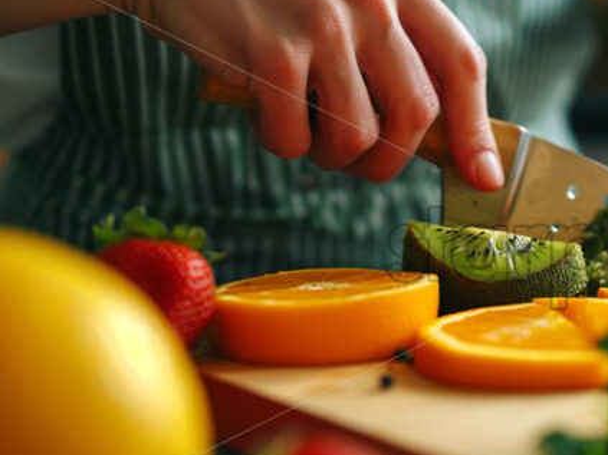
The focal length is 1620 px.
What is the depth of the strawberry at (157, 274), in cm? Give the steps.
Edge pixels: (109, 214), (212, 316)
Actual size ≈ 4.8 cm
Apparent size = √((212 − 109)² + (316 − 214)²) = 145 px
Distance = focal length × actual size ÷ apparent size = 1620 × 4.8 ÷ 145 = 53.6 cm
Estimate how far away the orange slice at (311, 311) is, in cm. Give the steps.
Edge pixels: (212, 316), (436, 316)
Actual size ≈ 7.3 cm
Apparent size = 436 − 212 = 224 px
Distance = focal length × actual size ÷ apparent size = 1620 × 7.3 ÷ 224 = 52.8 cm
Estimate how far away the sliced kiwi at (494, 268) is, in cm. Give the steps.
Edge pixels: (402, 263), (588, 283)
Actual size ≈ 6.6 cm
Apparent size = √((588 − 402)² + (283 − 263)²) = 187 px
Distance = focal length × actual size ÷ apparent size = 1620 × 6.6 ÷ 187 = 57.2 cm
